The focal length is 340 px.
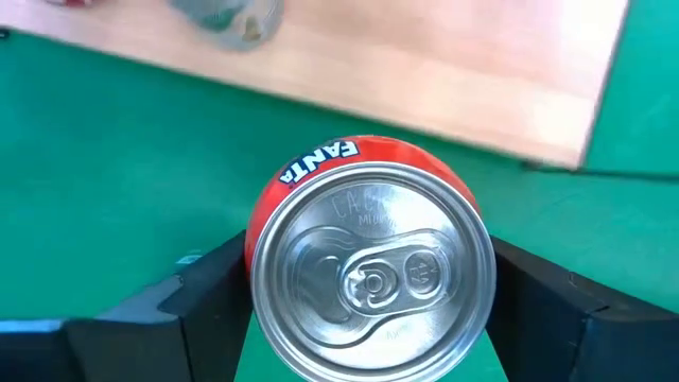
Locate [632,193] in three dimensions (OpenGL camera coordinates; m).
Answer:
(0.225, -0.002, -0.259)

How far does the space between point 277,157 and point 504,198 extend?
0.172 metres

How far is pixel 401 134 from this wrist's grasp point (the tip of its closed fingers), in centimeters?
15.8

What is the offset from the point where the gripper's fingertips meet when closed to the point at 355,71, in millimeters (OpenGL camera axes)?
(1, 89, -94)

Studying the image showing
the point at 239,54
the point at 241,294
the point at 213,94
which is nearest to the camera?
the point at 241,294

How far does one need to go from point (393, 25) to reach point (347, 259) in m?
0.170

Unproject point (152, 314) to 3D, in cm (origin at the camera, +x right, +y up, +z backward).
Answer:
(-3.1, -2.1, -5.8)

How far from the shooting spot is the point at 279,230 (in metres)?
0.076

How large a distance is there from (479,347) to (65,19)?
35.3cm

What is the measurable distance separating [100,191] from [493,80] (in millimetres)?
280

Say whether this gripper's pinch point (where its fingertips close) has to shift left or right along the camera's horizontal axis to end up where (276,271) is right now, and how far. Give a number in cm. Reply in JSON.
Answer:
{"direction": "left", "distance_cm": 2.4}

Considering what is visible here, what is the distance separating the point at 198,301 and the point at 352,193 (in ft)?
0.121

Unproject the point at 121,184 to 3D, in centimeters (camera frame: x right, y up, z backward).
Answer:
(-15.8, 0.5, -25.1)

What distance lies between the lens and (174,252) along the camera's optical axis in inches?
10.07

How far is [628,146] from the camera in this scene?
0.255m

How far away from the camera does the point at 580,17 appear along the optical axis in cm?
20.1

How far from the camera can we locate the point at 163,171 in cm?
25.1

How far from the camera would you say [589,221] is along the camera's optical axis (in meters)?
0.260

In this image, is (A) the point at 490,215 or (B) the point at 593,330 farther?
(A) the point at 490,215

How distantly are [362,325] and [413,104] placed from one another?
0.157 m

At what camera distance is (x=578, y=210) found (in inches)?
10.20

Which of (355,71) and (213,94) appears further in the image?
(213,94)

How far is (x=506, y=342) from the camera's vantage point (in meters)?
0.087

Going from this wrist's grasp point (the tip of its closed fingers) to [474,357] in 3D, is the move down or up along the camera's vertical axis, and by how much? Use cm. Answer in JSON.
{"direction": "down", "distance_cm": 11.0}

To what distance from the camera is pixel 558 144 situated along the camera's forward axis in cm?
20.9

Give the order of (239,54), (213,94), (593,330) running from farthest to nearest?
(213,94), (239,54), (593,330)

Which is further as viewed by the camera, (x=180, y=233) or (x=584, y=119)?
(x=180, y=233)
